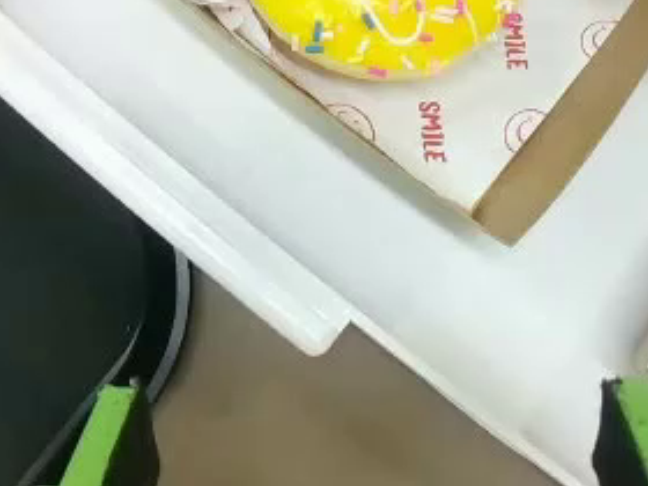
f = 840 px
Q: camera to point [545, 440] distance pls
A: about 24.1 centimetres
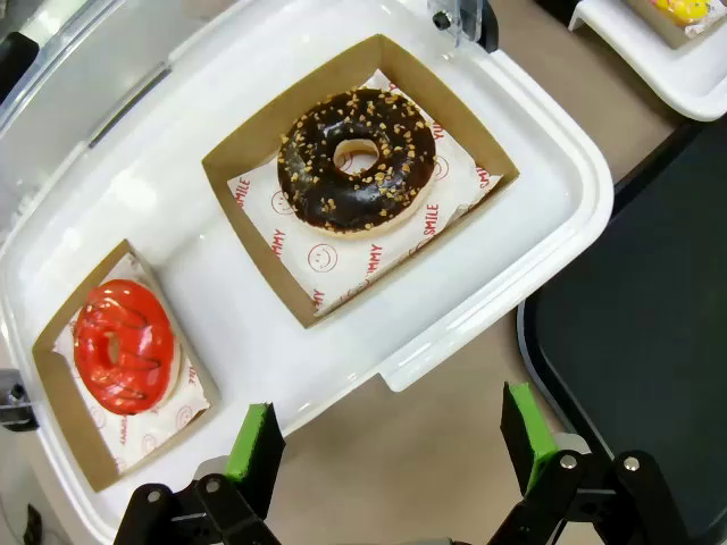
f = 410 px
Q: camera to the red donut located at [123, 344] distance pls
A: about 22.4 centimetres
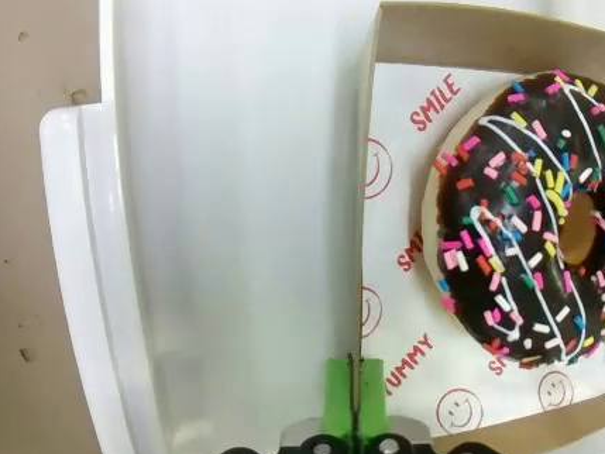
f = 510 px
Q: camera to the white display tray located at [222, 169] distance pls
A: about 13.9 centimetres
